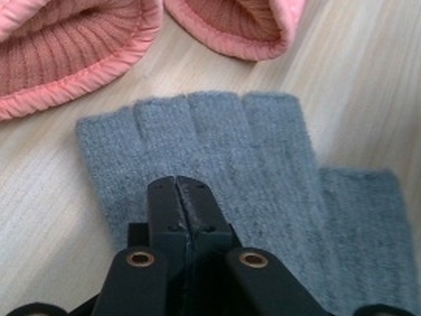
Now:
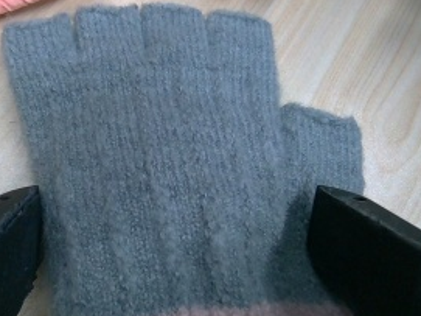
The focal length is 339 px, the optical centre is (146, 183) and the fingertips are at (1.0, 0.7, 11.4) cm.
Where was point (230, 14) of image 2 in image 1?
[262, 95]
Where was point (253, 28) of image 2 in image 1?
[284, 105]
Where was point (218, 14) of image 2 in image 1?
[251, 96]
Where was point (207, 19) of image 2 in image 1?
[243, 101]
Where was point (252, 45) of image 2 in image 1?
[286, 120]
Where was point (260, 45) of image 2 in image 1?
[292, 119]
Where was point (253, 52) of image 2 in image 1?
[288, 126]
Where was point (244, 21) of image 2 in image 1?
[275, 99]
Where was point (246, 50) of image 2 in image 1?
[281, 125]
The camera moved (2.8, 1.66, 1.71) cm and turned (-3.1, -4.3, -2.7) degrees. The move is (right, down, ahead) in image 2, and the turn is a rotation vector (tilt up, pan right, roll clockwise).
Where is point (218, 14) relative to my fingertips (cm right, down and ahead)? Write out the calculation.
Same point in image 1: (251, 96)
Lens distortion: small
Corrected for the turn = (251, 96) rotated by (3.1, 4.3, 2.7) degrees = (286, 79)
Parallax in x = 286 - 218 = 68 px
Pixels from centre = 286 - 146 = 140 px
Depth = (focal length * move right - pixels from centre * move ahead) / parallax = (339 * 2.8 - 140 * 1.71) / 68 = (949.2 - 239.4) / 68 = 709.8 / 68 = 10.4 cm
Right of the camera = (x - centre x) * depth / focal length = (218 - 146) * 10.4 / 339 = 2.2 cm
Down from the camera = (y - centre y) * depth / focal length = (14 - 183) * 10.4 / 339 = -5.2 cm
Offset = (right, down, depth) - fingertips = (2.2, -5.2, 10.4) - (1.0, 0.7, 11.4) = (1.2, -5.9, -1.0) cm
Between the fingers? no
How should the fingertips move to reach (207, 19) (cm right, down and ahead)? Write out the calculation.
Same point in image 1: (243, 101)
Lens distortion: small
Corrected for the turn = (243, 101) rotated by (3.1, 4.3, 2.7) degrees = (277, 84)
Parallax in x = 277 - 207 = 70 px
Pixels from centre = 277 - 146 = 131 px
Depth = (focal length * move right - pixels from centre * move ahead) / parallax = (339 * 2.8 - 131 * 1.71) / 70 = (949.2 - 224.01) / 70 = 725.19 / 70 = 10.4 cm
Right of the camera = (x - centre x) * depth / focal length = (207 - 146) * 10.4 / 339 = 1.9 cm
Down from the camera = (y - centre y) * depth / focal length = (19 - 183) * 10.4 / 339 = -5.0 cm
Offset = (right, down, depth) - fingertips = (1.9, -5.0, 10.4) - (1.0, 0.7, 11.4) = (0.9, -5.7, -1.0) cm
Between the fingers? no
